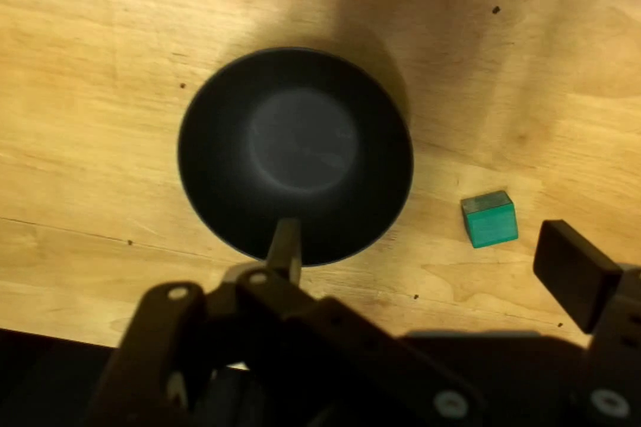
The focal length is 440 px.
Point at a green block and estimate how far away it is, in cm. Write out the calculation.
Position in the image: (491, 226)
Edges: (464, 225), (515, 213)
Span in the image = sqrt((515 - 464)**2 + (225 - 213)**2) = 52 px
Actual span ~ 4.5 cm
Distance = focal length * actual span / span in the image = 440 * 4.5 / 52 = 38.1 cm
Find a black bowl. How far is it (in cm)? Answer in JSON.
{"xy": [304, 142], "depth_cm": 38.0}
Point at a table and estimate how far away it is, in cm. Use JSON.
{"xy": [49, 118], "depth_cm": 38.0}
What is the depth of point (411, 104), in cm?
36.9
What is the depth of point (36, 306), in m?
0.487
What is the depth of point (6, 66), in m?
0.360
